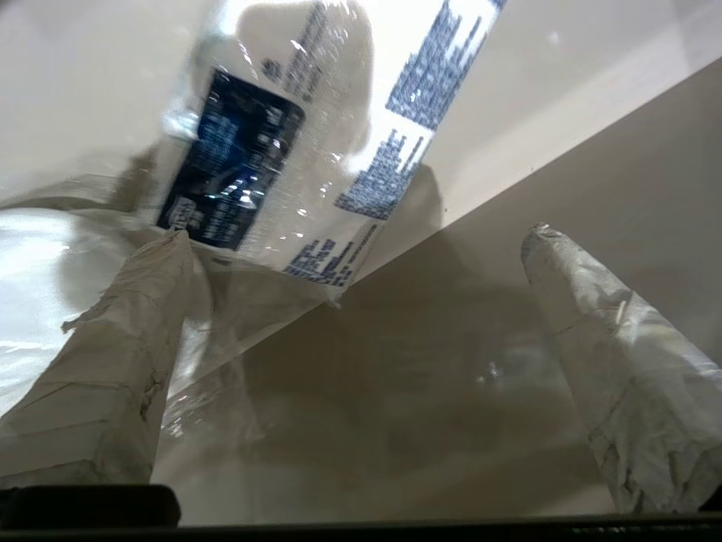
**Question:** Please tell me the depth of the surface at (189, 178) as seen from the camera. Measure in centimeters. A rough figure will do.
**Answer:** Approximately 19 centimeters.

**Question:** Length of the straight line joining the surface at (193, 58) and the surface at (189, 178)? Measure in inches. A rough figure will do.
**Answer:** Approximately 2 inches.

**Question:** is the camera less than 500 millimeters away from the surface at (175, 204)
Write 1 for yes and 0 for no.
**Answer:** 1

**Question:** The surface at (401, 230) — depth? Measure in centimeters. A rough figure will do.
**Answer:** Approximately 24 centimeters.

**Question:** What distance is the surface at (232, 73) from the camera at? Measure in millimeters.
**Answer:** Approximately 179 millimeters.

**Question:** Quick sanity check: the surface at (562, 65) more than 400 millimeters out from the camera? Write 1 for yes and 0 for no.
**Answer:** 0

